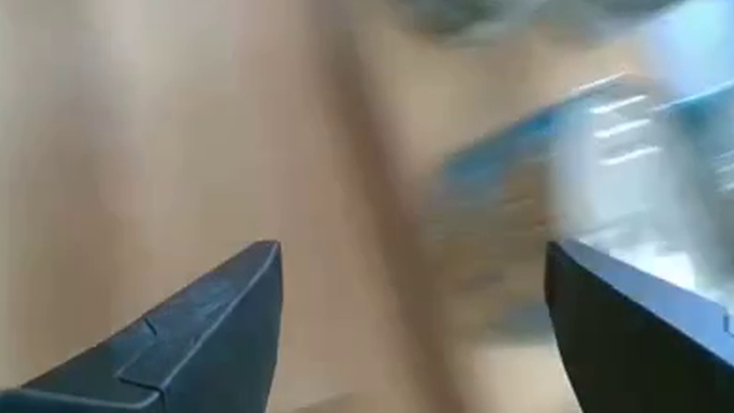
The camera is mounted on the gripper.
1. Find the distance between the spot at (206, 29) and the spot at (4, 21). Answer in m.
0.073 m
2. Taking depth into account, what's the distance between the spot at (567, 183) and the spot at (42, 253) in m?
0.166 m
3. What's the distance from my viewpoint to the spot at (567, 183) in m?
0.187 m
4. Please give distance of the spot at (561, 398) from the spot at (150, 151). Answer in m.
0.190 m
